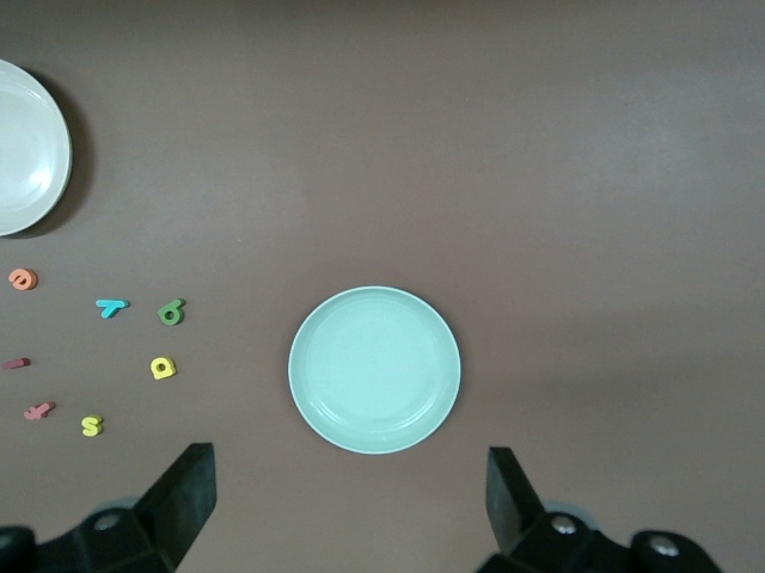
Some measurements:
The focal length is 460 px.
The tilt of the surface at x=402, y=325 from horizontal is 4°.
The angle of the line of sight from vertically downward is 6°.
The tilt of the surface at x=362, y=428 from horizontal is 20°.
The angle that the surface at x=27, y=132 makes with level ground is 1°.
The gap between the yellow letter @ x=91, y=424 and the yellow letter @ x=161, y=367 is 9 centimetres.
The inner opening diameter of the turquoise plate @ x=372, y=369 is 19 centimetres.
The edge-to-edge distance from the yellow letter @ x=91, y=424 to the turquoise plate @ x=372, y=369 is 25 centimetres.
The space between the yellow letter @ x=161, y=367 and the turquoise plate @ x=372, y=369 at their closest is 14 centimetres.
